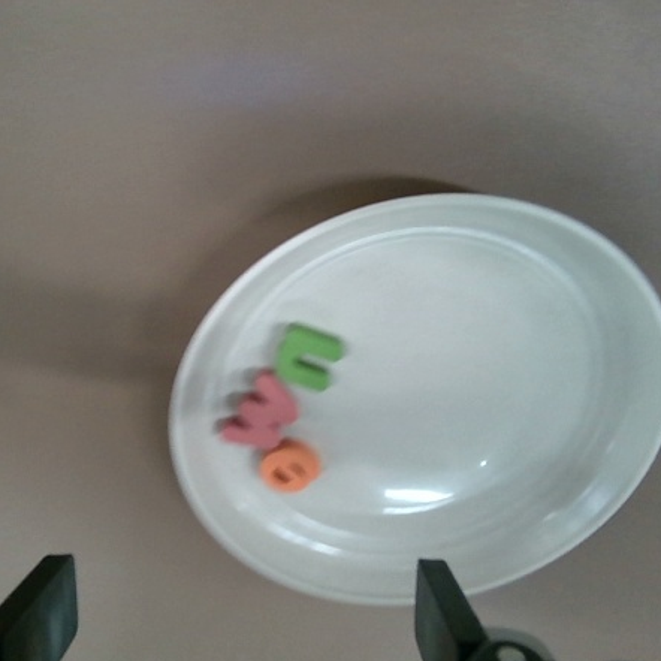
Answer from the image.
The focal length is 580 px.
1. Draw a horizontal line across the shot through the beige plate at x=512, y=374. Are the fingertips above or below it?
below
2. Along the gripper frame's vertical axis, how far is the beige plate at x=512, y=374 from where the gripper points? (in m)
0.045 up
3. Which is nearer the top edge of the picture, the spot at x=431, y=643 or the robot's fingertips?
the robot's fingertips
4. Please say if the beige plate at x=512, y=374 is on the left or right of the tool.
right
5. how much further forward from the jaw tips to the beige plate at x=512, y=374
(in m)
0.080
